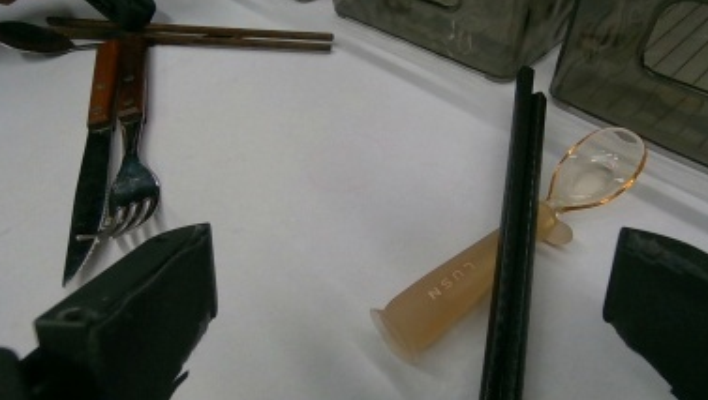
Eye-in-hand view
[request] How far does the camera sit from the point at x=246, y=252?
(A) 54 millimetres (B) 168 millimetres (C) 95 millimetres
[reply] (B)
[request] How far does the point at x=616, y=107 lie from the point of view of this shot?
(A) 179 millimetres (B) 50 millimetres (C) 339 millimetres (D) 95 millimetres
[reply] (A)
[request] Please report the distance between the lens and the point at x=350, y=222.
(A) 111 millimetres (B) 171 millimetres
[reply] (B)
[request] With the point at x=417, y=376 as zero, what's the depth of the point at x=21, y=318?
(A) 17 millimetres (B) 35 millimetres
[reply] (B)
